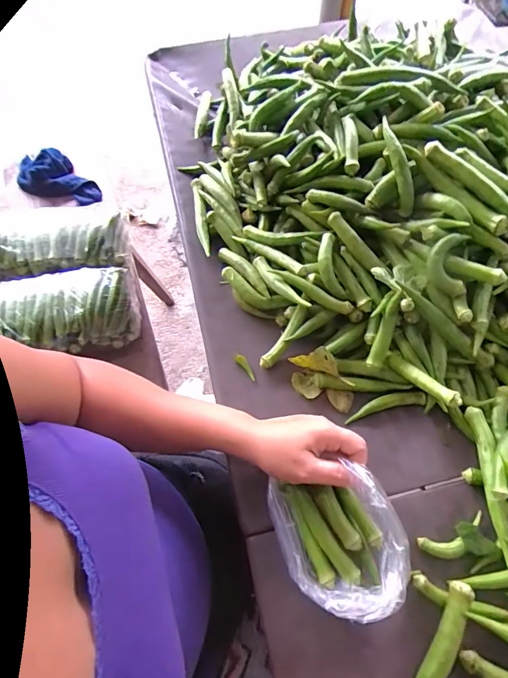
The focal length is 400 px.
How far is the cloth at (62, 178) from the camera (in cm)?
95.7
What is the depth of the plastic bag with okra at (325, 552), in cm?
39.0
